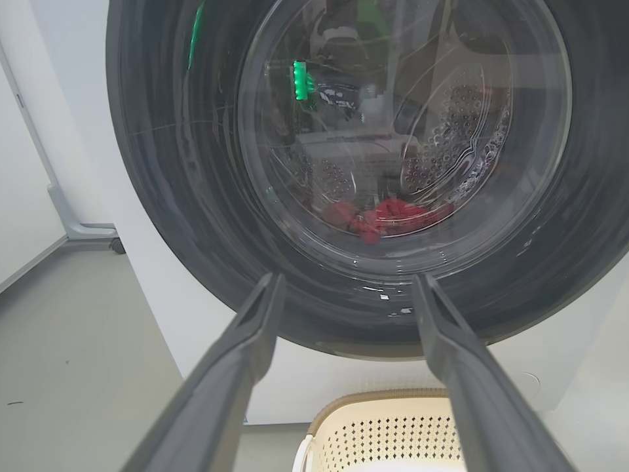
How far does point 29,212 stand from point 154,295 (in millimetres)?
885

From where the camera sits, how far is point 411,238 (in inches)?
14.90

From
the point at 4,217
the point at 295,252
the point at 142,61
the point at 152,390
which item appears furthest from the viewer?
the point at 4,217

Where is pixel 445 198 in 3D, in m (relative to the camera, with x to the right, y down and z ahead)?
(0.154, -0.043, 0.362)

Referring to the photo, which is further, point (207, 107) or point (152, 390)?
point (152, 390)

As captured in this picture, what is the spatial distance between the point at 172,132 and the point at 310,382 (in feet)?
1.139

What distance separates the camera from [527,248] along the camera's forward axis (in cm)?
28.9

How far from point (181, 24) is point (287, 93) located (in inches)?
3.99

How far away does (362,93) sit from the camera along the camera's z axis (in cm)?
31.3

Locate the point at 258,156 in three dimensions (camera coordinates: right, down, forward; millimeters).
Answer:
(-54, -78, 321)

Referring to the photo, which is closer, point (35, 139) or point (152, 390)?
point (152, 390)

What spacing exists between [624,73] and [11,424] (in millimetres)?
939

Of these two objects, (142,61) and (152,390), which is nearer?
(142,61)

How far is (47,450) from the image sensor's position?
0.524 metres

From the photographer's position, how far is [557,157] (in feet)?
0.864

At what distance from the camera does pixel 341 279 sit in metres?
0.340

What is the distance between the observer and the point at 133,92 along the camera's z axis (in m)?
0.238

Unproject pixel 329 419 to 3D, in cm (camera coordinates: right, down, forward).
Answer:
(1.9, 22.5, 39.3)

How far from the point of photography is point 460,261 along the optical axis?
33.2 centimetres

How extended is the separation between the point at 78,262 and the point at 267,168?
984 millimetres

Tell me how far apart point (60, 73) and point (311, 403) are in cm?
46.3

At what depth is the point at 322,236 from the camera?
0.368m

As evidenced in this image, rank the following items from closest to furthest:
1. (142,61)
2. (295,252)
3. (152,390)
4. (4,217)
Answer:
(142,61) < (295,252) < (152,390) < (4,217)
